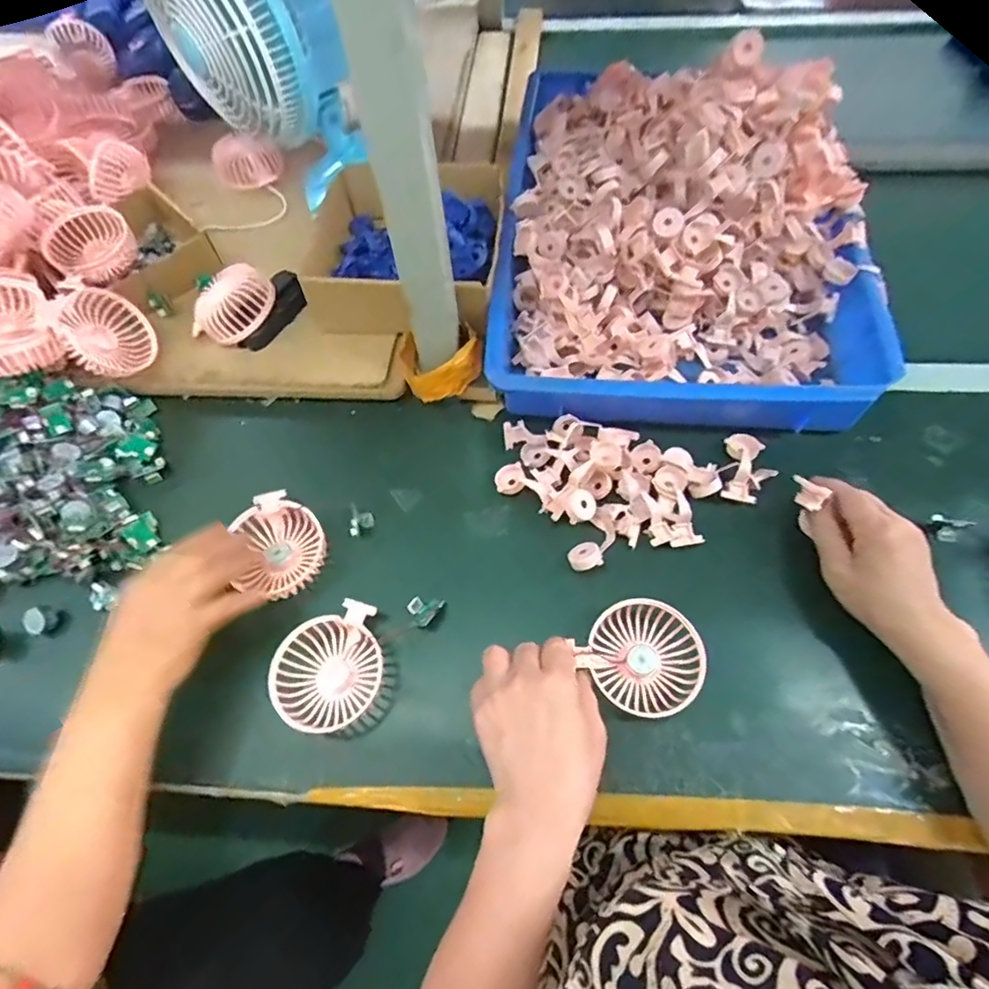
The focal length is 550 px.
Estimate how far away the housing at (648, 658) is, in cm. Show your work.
Edges: (602, 612), (693, 702)
Physical size ≈ 10.3 cm
Size in the image = √((693 - 602)² + (702 - 612)²) = 128 px
Distance = focal length · physical size / size in the image = 550 · 10.3 / 128 = 44.3 cm
